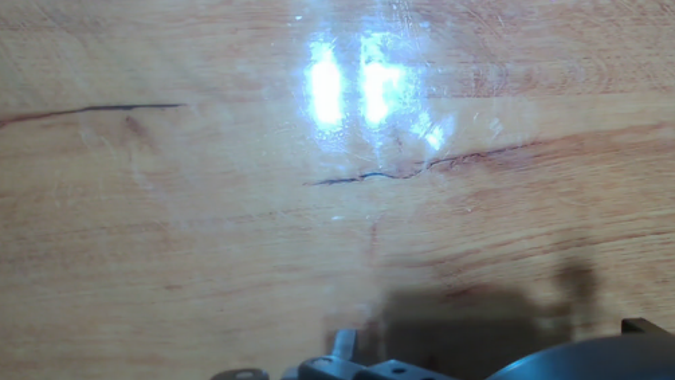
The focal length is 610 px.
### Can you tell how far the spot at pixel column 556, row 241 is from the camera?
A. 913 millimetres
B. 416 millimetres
B. 416 millimetres

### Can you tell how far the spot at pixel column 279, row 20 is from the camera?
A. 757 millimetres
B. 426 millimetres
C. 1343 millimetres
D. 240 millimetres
B. 426 millimetres

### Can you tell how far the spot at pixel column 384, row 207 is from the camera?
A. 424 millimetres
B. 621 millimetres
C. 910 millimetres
A. 424 millimetres

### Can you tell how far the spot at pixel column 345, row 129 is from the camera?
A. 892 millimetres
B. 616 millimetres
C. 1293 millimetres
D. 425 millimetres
D. 425 millimetres

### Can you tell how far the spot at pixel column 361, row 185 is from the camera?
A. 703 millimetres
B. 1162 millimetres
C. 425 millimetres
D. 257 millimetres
C. 425 millimetres

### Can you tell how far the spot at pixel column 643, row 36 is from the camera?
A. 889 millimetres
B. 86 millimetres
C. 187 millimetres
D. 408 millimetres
D. 408 millimetres

